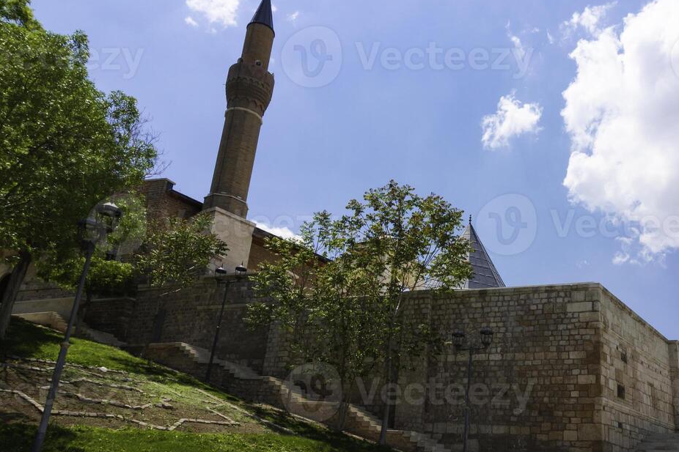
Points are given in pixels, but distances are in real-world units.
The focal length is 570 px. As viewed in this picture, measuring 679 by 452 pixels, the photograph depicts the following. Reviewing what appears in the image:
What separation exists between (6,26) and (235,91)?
23.4 m

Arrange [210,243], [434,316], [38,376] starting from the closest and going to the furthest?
[38,376], [434,316], [210,243]

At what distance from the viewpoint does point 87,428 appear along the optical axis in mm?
10254

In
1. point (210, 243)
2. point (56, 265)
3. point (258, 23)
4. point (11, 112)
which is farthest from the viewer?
point (258, 23)

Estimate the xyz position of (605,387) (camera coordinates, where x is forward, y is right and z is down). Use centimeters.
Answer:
(1557, 751, 456)

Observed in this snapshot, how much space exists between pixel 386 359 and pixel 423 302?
2.49 metres

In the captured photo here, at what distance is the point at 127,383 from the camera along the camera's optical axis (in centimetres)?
1437

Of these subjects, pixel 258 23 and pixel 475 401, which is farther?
pixel 258 23

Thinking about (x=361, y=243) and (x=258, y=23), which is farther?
(x=258, y=23)

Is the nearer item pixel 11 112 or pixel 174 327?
pixel 11 112

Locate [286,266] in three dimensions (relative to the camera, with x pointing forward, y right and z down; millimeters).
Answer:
(18031, -1661, 1299)

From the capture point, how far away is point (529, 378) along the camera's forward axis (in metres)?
16.6

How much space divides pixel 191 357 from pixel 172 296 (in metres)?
5.63

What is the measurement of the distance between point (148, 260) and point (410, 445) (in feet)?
46.8

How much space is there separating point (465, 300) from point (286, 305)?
230 inches

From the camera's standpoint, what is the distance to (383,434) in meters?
15.5

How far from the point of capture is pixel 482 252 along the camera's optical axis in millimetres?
34163

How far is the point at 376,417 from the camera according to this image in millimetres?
18079

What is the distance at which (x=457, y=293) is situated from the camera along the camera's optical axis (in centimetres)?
1842

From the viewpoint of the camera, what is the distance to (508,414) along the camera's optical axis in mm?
16475

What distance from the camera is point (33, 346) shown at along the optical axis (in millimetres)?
15245

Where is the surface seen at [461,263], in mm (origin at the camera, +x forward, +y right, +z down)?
(17095, 3724, 1154)

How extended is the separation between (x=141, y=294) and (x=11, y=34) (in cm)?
1735
